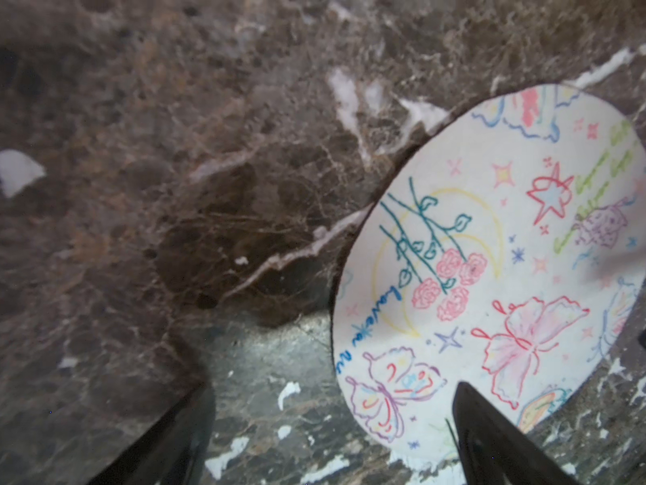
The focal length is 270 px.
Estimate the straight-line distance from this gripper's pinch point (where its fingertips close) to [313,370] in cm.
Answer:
1.5

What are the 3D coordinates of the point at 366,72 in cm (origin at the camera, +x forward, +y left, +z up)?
(7.9, -1.3, 4.7)

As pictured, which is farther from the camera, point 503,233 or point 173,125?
point 503,233

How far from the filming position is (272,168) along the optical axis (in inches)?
3.19

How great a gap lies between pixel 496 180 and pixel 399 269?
0.05 meters

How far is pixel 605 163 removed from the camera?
4.49 inches

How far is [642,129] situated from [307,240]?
0.15m

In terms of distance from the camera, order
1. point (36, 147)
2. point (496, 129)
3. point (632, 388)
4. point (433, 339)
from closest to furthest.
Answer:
point (36, 147) → point (496, 129) → point (433, 339) → point (632, 388)

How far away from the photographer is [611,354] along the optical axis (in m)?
0.17

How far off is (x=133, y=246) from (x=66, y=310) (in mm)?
25

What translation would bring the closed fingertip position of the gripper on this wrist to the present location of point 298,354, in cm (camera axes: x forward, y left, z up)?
(0.8, 1.3, 1.1)

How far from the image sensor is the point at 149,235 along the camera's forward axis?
3.08 inches

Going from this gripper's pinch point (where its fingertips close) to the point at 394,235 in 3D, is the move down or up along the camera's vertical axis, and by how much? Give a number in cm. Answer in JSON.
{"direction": "up", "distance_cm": 5.3}

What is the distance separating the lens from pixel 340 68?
77 millimetres

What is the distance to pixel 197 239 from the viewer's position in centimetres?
8.2

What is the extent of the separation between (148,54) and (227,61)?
0.058ft

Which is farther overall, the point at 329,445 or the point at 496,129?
the point at 329,445

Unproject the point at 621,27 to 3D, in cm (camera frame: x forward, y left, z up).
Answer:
(9.6, -11.0, 7.4)

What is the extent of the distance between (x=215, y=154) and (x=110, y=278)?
44 millimetres

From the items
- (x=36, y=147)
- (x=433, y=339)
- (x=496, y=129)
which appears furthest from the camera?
(x=433, y=339)

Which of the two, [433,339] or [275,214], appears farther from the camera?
[433,339]

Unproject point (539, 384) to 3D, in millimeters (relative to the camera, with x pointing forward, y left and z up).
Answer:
(153, -126, -77)

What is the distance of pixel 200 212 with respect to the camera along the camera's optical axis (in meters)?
0.08

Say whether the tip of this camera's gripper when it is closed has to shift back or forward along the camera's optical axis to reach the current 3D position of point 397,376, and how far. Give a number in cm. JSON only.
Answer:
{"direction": "forward", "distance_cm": 2.6}

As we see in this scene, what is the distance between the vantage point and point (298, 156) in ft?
0.27

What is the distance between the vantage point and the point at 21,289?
7.5cm
